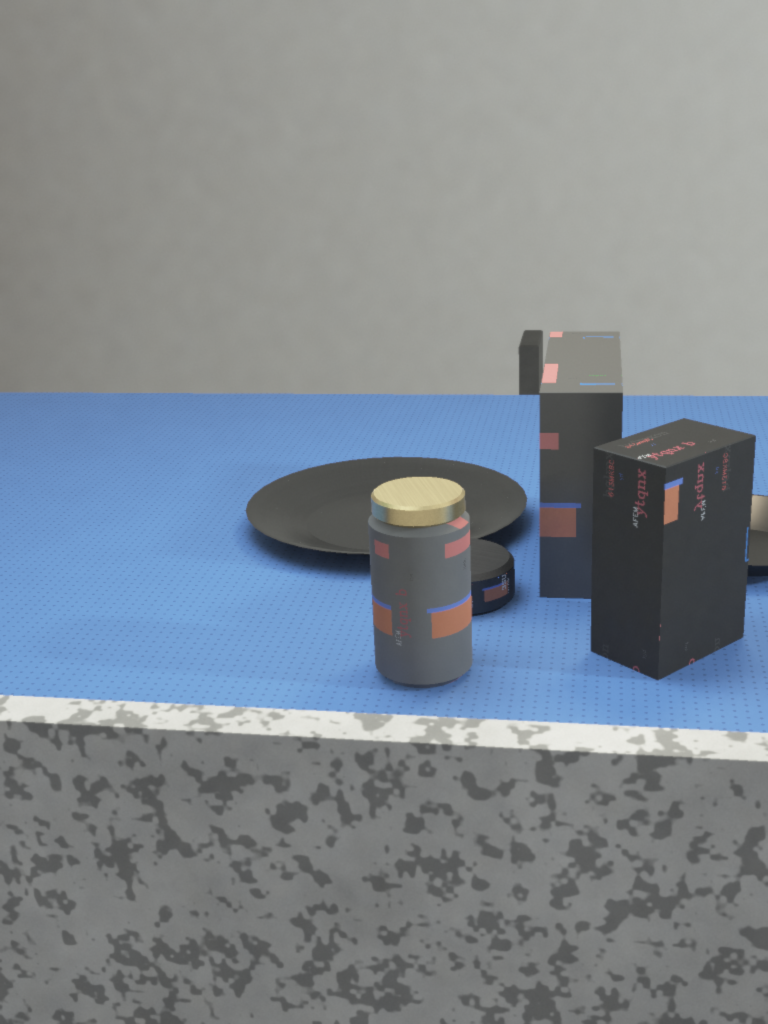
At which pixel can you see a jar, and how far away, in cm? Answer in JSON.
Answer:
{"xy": [421, 581], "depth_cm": 84.6}

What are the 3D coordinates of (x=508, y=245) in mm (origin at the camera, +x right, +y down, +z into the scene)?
(346, -742, 3545)

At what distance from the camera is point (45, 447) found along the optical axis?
1.45 meters

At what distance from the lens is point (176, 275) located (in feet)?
12.98

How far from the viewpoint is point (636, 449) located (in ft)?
2.81

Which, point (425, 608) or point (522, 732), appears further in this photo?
point (425, 608)

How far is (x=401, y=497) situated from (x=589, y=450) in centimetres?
18.6

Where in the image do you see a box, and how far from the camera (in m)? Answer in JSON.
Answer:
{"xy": [670, 544], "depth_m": 0.845}

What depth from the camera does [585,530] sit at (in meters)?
0.99

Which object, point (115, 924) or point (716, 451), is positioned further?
point (716, 451)

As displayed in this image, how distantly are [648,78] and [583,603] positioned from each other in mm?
2607

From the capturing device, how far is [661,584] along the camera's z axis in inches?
33.46

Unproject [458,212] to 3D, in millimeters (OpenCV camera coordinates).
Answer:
(208, -838, 3565)

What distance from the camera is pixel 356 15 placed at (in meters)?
3.48

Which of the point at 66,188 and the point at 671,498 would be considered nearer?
the point at 671,498

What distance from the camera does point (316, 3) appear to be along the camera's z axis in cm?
350.7

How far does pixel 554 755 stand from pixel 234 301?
356.1 centimetres

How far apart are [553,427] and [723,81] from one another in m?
2.57

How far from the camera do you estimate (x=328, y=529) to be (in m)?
1.16
